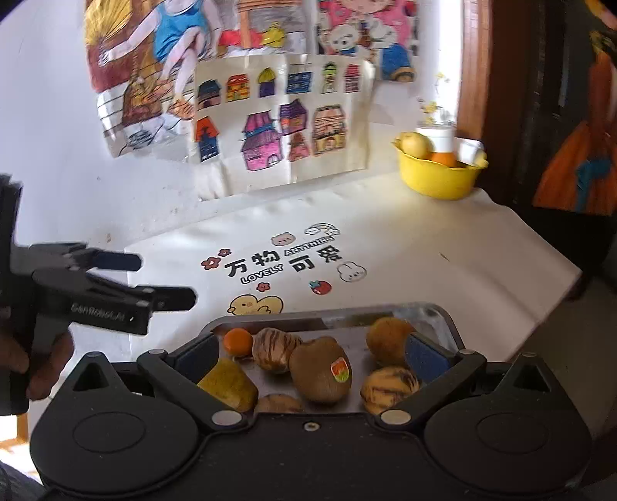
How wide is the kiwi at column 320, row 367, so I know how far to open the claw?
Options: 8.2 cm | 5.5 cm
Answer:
5.5 cm
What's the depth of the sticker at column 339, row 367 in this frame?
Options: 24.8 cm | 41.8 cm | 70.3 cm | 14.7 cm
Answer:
24.8 cm
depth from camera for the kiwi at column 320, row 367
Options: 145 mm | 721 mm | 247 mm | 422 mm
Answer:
247 mm
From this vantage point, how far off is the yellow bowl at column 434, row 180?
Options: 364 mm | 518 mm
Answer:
518 mm
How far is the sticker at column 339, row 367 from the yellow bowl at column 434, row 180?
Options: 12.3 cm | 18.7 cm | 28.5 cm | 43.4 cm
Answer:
43.4 cm
